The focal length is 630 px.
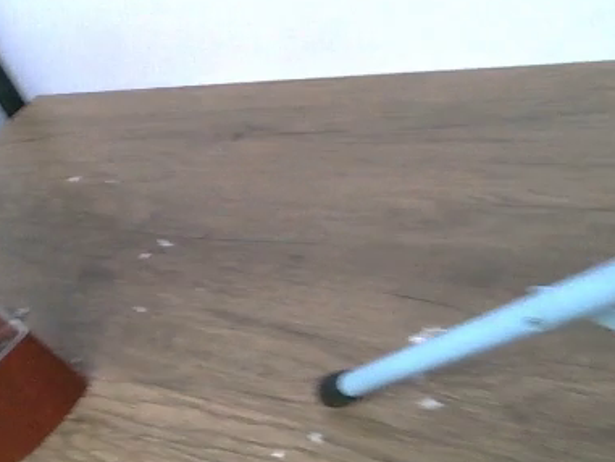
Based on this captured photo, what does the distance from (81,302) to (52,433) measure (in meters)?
0.12

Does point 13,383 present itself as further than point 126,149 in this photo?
No

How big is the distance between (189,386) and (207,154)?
0.27 meters

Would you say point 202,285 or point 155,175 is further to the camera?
point 155,175

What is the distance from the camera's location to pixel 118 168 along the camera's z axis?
2.043 feet

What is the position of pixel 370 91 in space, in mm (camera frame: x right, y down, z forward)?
(55, -125, 594)

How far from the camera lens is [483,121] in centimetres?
51.3

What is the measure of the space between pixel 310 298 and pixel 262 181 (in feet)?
0.48

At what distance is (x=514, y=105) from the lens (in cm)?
51.8

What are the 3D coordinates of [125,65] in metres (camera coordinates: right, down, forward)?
(-0.215, -0.194, 0.736)

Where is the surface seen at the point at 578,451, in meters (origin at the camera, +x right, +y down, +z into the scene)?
(0.127, 0.104, 0.305)

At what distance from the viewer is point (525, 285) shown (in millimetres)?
386

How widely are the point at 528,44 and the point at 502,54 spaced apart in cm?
2.1

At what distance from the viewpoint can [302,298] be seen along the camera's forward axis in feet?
1.39

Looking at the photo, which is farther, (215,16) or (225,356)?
(215,16)

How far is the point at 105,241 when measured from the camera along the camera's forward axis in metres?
0.54

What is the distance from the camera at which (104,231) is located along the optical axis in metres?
0.55

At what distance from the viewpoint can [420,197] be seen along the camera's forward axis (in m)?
0.47

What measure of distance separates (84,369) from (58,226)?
0.642 feet

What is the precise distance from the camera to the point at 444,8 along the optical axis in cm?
54.8

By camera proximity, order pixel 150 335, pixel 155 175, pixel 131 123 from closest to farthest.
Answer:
1. pixel 150 335
2. pixel 155 175
3. pixel 131 123

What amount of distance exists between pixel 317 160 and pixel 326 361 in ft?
0.68

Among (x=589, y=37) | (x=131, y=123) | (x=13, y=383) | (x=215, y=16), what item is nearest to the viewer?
(x=13, y=383)
